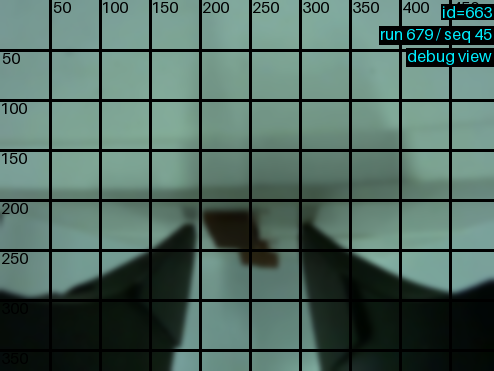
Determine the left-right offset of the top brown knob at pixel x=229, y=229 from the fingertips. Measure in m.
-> 0.007 meters left
